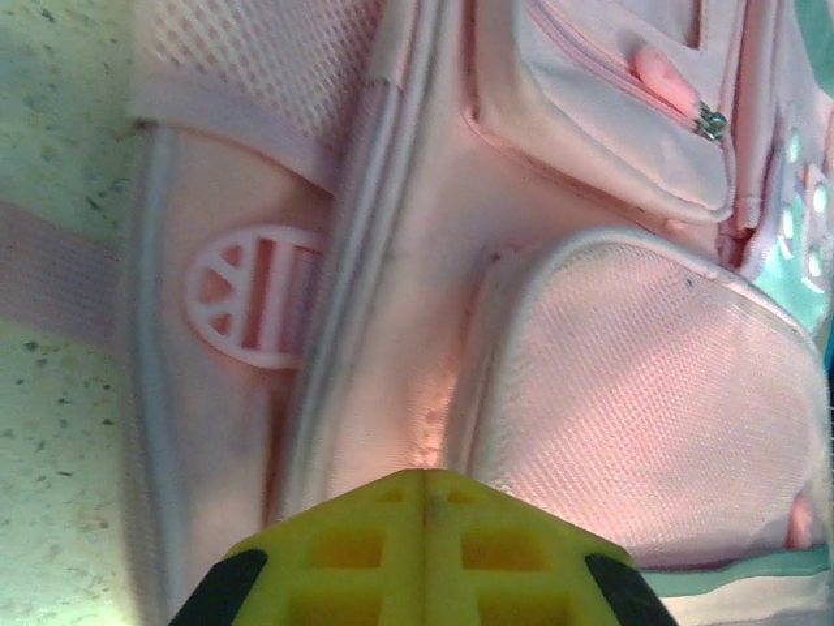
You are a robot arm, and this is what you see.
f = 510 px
- In the wrist view, how should the gripper be shifted to sit in line with the zip slider located at [649, 61]? Measure in centimetres.
- 6.7 cm to the right; 7.1 cm up
- in my own camera frame should I move up or down so I'm pointing straight at the pink buckle located at [250, 283]
- Up
- Quick one: lateral offset from the jaws to the pink buckle located at [250, 283]? Measure in centimetres.
- 3.9 cm to the left
- how far is the pink buckle located at [250, 283] in front of gripper along the direction its pointing
Measure in centimetres.
- Around 3.6 cm
- how far do I still have to push forward to be even with the zip slider located at [649, 61]
Measure in centimetres.
- Around 10.2 cm
